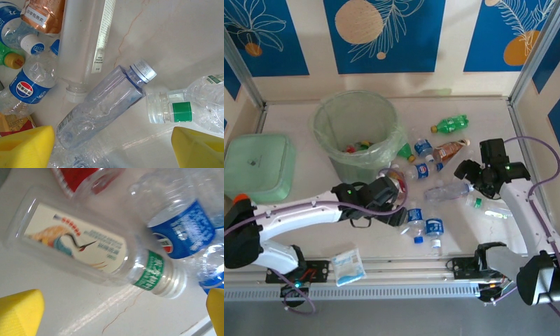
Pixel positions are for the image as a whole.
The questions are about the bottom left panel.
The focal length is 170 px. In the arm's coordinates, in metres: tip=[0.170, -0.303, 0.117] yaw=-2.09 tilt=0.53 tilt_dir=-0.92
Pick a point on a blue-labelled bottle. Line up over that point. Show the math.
Blue-labelled bottle: at (181, 230)
Spot straight below the gripper: (112, 279)
Gap right in the picture: about 0.064 m
Gap up in the picture: about 0.041 m
Picture right, in the arm's axes = (cos(yaw), sin(yaw)) = (cos(-2.09), sin(-2.09)) = (-0.496, -0.868)
Picture up, in the arm's axes = (-sin(yaw), cos(yaw)) = (0.868, -0.496)
Move = gap right * picture right + gap up * picture up = 0.064 * (-0.496, -0.868) + 0.041 * (0.868, -0.496) = (0.004, -0.076) m
Target = tip + move = (0.170, -0.303) + (0.004, -0.076) = (0.174, -0.379) m
Distance to move = sqrt(0.004^2 + (-0.076)^2) = 0.076 m
Already lined up (within 0.02 m)? 0.076 >= 0.02, so no
